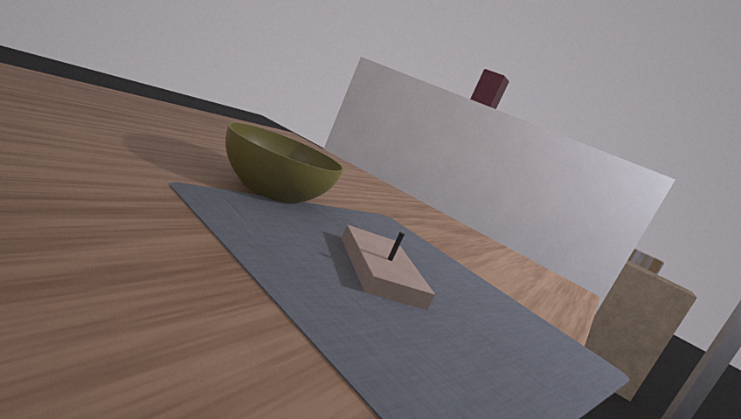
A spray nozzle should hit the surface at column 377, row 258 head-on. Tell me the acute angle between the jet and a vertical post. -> About 0°.
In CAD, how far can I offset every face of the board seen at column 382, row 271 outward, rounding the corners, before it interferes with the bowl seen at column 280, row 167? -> About 45 mm.
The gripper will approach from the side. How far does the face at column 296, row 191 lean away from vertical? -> About 35°.
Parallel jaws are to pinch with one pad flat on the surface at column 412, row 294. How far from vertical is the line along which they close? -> About 90°.
